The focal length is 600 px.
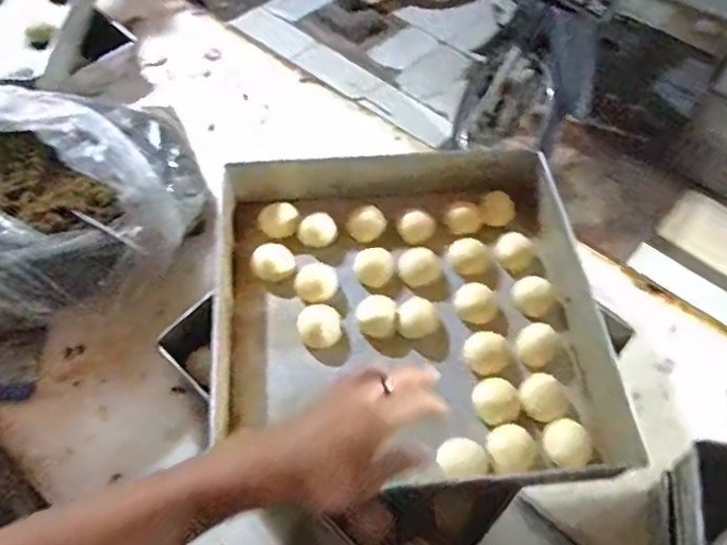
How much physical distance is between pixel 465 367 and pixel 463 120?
156.0 cm

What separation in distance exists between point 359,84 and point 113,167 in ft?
6.32

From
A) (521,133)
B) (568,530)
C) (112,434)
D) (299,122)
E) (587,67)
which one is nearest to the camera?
(568,530)

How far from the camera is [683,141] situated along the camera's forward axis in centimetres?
212.4

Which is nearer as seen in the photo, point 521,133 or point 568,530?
point 568,530

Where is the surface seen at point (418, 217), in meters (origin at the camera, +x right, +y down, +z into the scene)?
(0.072, -0.071, 0.770)

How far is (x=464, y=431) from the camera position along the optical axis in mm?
627

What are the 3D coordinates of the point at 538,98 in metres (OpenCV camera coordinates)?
(0.584, -0.582, 1.993)

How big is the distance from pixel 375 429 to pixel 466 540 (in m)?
0.24

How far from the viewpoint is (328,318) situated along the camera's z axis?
689mm

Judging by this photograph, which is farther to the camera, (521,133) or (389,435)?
(521,133)

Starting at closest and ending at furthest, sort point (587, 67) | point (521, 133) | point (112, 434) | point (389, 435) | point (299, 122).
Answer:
point (389, 435) < point (112, 434) < point (299, 122) < point (587, 67) < point (521, 133)

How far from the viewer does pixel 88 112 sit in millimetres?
682

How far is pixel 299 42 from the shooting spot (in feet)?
8.61

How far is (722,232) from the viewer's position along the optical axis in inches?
82.43

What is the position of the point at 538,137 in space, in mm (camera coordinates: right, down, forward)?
(554, -427, 1890)

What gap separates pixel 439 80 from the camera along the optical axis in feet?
8.42

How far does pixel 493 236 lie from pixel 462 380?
22.4 centimetres

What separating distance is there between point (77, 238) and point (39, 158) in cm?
21.3

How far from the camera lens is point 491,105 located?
2.03m

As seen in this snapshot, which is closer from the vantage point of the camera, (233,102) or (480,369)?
(480,369)

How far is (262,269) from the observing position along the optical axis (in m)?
0.72

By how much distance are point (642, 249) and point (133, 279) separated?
1767 millimetres
